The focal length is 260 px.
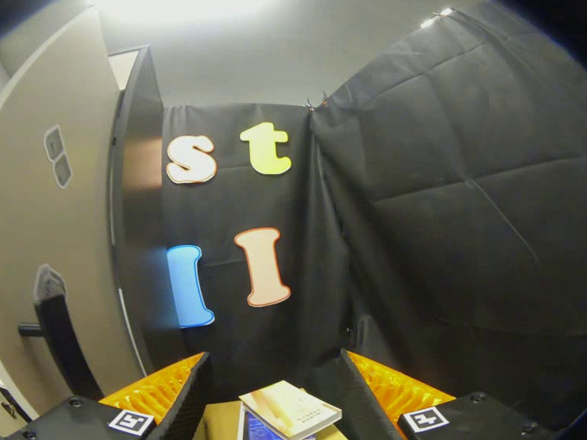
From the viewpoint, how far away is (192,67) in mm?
928

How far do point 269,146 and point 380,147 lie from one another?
0.441m

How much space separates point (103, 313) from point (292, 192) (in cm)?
79.2

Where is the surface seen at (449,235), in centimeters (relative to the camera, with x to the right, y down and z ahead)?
(35.8, 2.9, 50.4)

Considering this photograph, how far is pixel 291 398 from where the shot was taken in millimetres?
531

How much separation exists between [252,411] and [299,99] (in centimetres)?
136.7

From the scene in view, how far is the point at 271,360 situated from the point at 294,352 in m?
0.101

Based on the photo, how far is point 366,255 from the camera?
80.7 centimetres

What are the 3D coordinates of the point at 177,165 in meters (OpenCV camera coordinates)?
(-0.389, -0.223, 0.787)

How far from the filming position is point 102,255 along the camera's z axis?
0.241 metres

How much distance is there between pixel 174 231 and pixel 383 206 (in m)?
0.634

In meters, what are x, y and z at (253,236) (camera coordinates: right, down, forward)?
(-0.132, 0.062, 0.834)

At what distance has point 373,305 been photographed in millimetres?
805

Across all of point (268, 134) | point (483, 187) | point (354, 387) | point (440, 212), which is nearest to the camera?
point (354, 387)

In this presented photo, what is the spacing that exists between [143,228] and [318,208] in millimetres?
683

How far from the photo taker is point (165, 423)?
53mm

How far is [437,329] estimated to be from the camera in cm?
53.5

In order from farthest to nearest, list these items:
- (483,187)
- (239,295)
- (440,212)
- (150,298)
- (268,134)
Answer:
1. (268,134)
2. (239,295)
3. (440,212)
4. (483,187)
5. (150,298)

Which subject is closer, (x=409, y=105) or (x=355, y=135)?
(x=409, y=105)

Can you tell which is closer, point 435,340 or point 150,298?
point 150,298

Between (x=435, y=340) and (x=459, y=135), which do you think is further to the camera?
(x=435, y=340)

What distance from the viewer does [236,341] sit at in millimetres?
722

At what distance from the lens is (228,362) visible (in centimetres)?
69.2
